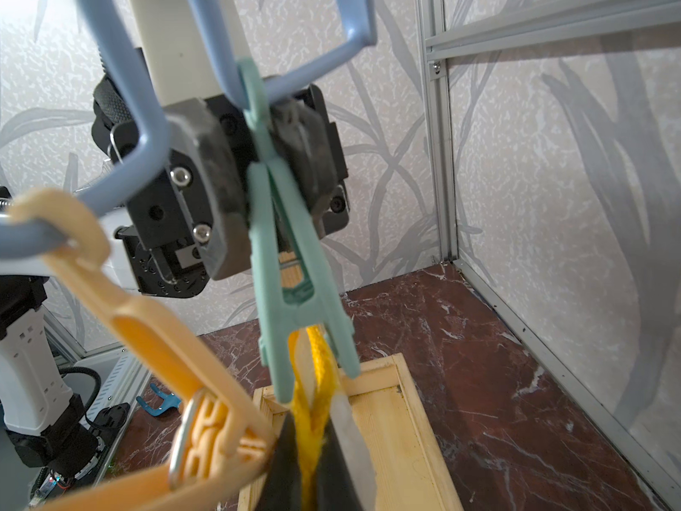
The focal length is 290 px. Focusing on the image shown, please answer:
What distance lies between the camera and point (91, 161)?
52.0 centimetres

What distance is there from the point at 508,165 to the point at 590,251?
15.1 centimetres

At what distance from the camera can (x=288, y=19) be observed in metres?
0.48

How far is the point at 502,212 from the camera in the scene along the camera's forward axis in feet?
1.62

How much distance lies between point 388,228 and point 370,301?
6.54 inches

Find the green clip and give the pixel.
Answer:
[282, 248]

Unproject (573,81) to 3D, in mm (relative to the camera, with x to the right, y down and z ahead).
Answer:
(228, -160, 317)

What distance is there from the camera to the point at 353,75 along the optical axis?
532 millimetres

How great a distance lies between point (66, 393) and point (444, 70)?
78.6 centimetres

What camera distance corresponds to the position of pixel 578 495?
1.055 feet

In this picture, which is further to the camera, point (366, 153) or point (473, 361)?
point (366, 153)

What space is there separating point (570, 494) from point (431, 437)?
136 mm

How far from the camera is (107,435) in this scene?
1.563ft

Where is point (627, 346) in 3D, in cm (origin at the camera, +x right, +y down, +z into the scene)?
(30.3, 9.1, 34.8)

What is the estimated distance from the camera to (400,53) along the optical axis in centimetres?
52.7

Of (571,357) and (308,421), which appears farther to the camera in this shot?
(571,357)

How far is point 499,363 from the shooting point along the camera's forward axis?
45.3 cm
